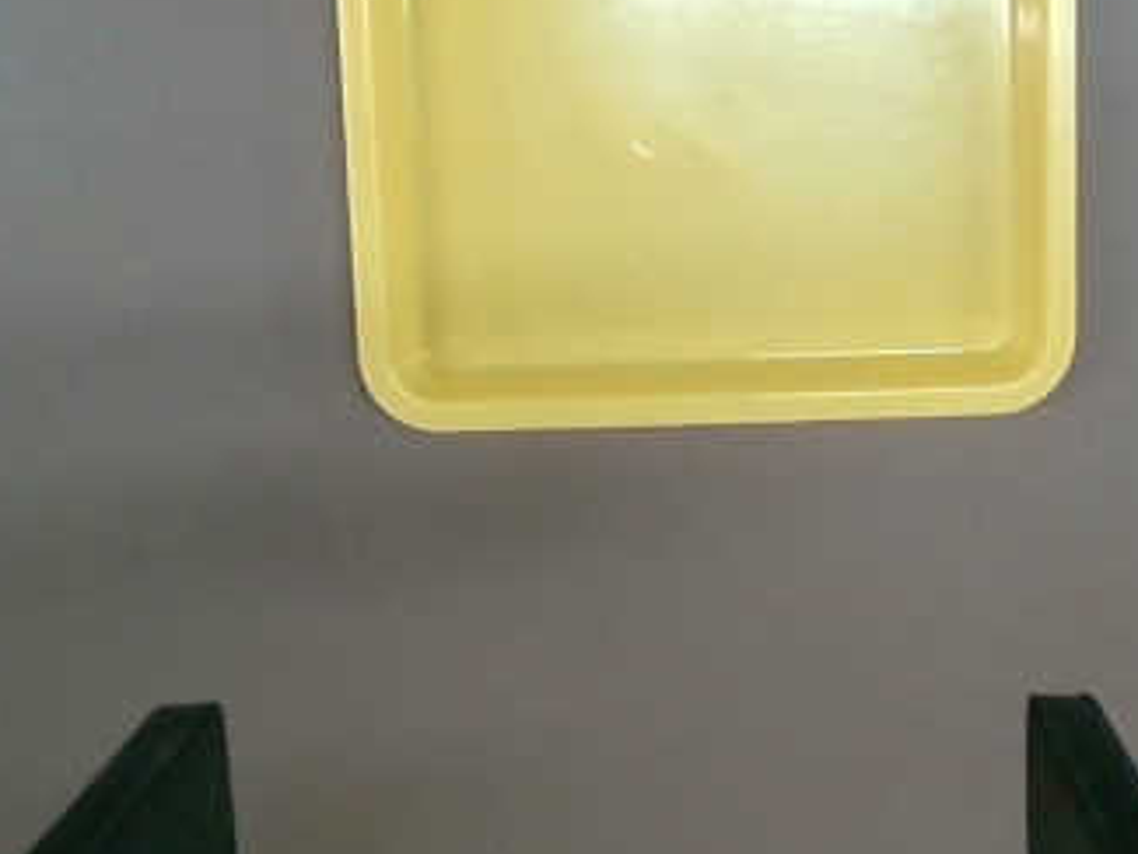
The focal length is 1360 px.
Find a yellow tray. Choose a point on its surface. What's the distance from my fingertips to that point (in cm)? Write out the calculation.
Where the fingertips would meet: pixel (630, 722), depth: about 16.4 cm
Yellow tray: pixel (716, 117), depth: about 64.1 cm
Ahead = object depth - fingertip depth = 64.1 - 16.4 = 47.7 cm
Right of the fingertips: about 0.9 cm
Down from the fingertips: about -11.3 cm
Total distance = sqrt(ahead^2 + right^2 + down^2) = sqrt(47.7^2 + 0.9^2 + (-11.3)^2) = 49.0 cm
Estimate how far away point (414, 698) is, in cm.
67.5
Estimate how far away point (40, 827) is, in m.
0.683
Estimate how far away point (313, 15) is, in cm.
63.5
